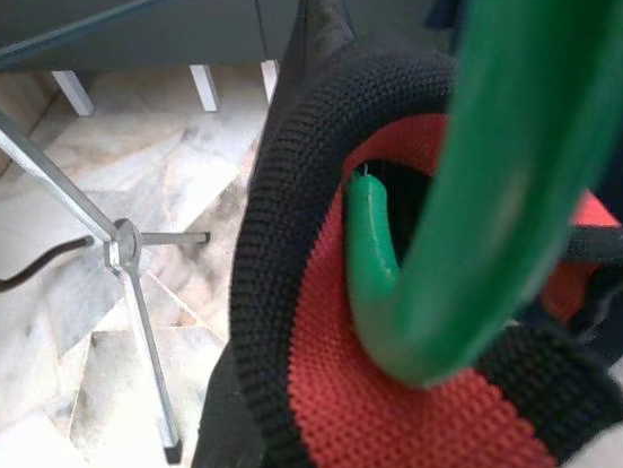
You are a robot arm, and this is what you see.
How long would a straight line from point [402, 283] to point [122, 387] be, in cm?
86.3
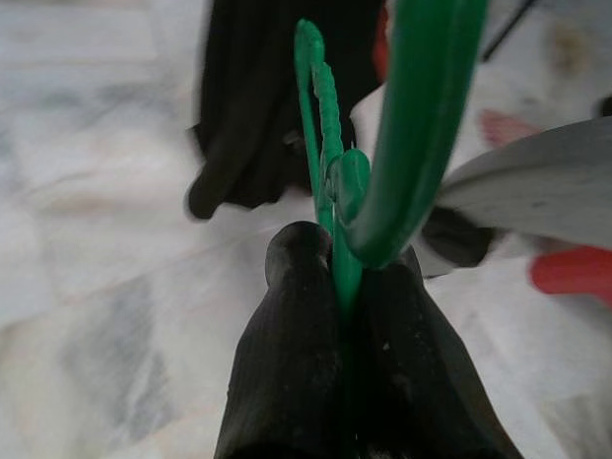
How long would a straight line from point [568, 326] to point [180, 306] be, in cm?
82.8
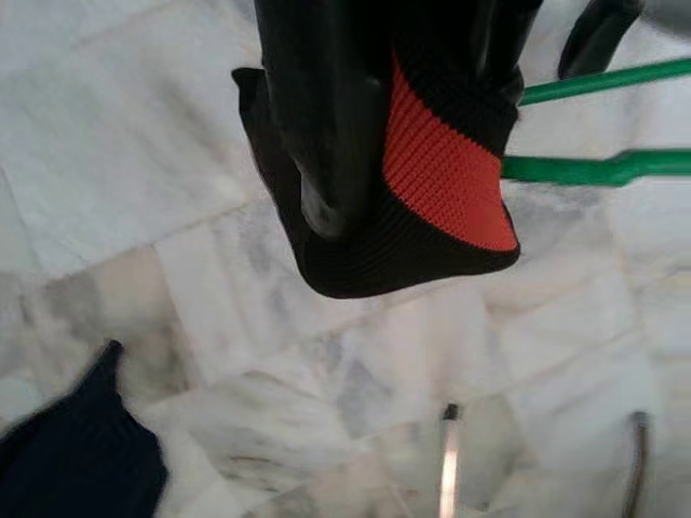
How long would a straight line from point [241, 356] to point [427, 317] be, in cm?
36.3
